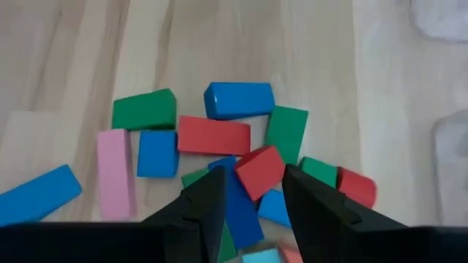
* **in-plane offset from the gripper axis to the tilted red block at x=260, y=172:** 1.0cm right, 3.9cm down.
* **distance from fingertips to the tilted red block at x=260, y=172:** 8.0cm.
